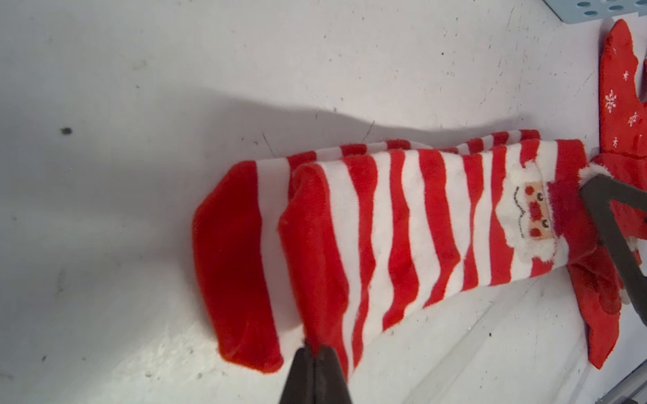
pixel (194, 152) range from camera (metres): 0.13
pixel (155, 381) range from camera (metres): 0.13
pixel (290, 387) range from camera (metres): 0.08
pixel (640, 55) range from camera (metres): 0.41
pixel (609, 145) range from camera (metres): 0.36
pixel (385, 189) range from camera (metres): 0.16
